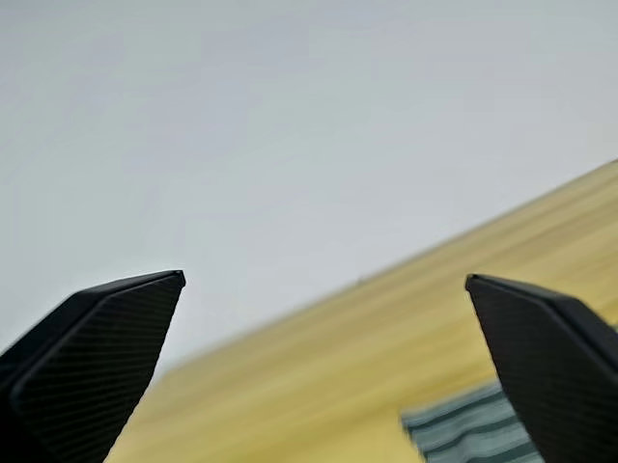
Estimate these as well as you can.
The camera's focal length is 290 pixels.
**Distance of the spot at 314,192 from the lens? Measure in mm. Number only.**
716

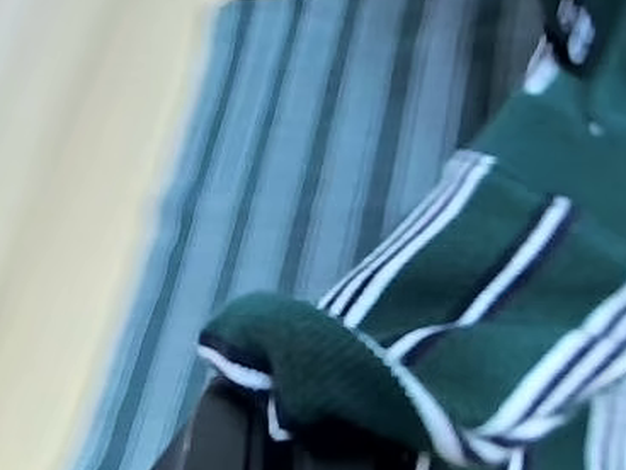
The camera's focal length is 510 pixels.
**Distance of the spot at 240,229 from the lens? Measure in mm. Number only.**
272

